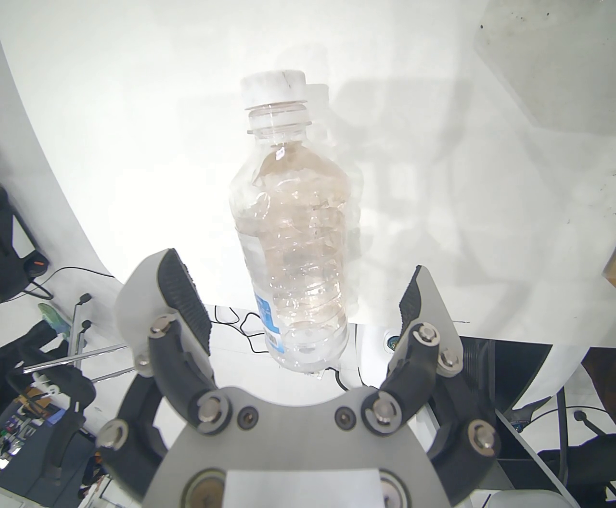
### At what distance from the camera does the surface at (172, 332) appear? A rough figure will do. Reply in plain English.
From the viewpoint of this photo, the surface at (172, 332) is 0.08 m away.

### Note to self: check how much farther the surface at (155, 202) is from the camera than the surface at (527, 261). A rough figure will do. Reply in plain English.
How much farther the surface at (155, 202) is than the surface at (527, 261) from the camera: 0.04 m.

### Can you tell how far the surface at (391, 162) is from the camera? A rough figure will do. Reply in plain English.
The estimated depth of the surface at (391, 162) from the camera is 0.14 m.

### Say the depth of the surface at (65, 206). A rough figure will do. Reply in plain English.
As far as I can tell, the surface at (65, 206) is 1.08 m from the camera.

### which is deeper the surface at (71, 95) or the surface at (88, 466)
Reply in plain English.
Depth comparison of the surface at (71, 95) and the surface at (88, 466): the farther is the surface at (88, 466).

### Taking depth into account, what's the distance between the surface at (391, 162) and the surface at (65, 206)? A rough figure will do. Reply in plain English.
The straight-line distance between the surface at (391, 162) and the surface at (65, 206) is 1.56 m.

